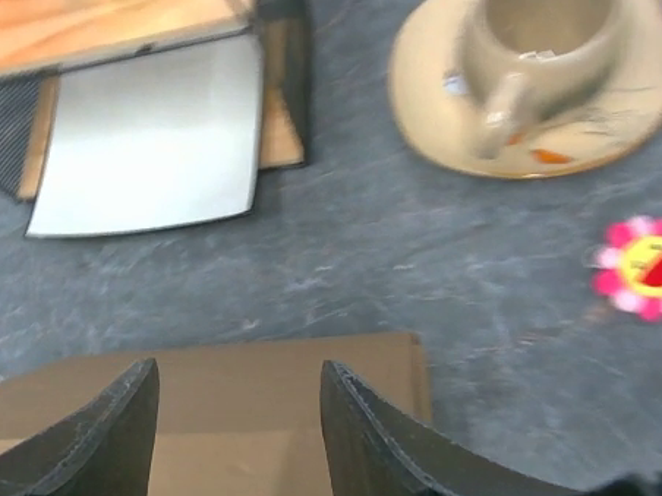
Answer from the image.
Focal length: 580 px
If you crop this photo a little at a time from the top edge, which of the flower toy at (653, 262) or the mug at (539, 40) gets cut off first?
the mug
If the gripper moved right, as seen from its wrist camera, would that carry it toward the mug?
yes
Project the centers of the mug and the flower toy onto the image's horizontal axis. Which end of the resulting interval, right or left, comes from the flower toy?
right
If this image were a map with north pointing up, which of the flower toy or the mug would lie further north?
the mug
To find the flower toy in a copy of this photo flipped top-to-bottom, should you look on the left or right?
right
